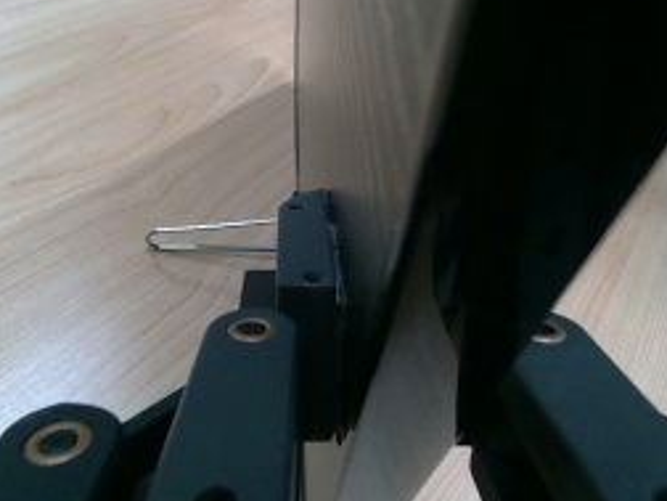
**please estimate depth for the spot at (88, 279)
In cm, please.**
About 25.1 cm.

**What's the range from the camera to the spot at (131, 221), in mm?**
About 276 mm.

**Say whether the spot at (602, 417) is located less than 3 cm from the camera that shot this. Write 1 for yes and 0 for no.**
0

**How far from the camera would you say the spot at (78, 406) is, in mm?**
About 64 mm.

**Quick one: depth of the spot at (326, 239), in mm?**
About 96 mm.

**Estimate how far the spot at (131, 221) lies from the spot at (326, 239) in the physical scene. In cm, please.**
About 20.5 cm.

